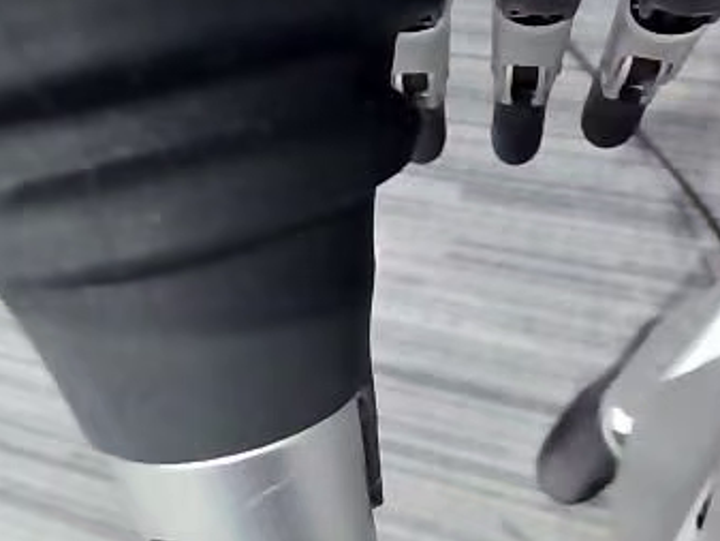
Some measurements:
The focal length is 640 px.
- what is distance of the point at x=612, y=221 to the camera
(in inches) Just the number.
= 22.9
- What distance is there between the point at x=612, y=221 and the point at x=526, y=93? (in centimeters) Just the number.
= 43.5
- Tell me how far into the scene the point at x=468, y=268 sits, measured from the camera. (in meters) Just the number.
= 0.620
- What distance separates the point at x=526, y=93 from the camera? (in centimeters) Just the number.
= 18.8
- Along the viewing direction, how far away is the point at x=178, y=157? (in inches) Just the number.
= 1.8
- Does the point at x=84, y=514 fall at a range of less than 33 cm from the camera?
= no
